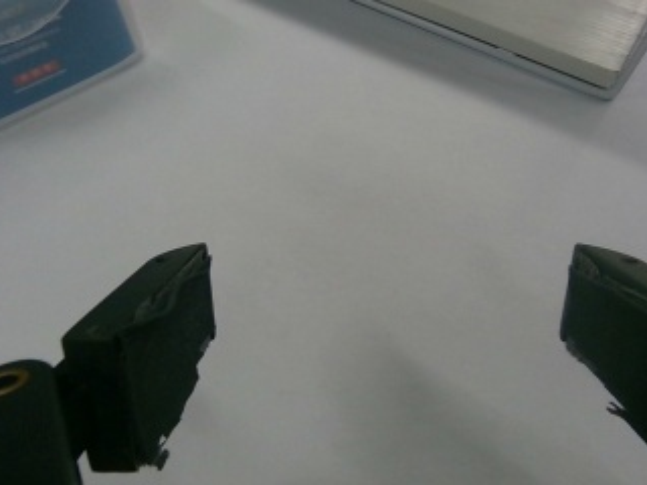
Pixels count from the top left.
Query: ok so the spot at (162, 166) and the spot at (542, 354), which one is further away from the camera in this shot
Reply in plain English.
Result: The spot at (162, 166) is the farther one.
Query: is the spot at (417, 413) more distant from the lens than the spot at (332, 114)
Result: no
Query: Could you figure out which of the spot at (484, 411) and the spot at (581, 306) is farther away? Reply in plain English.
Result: the spot at (484, 411)
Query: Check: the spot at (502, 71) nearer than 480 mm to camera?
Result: yes
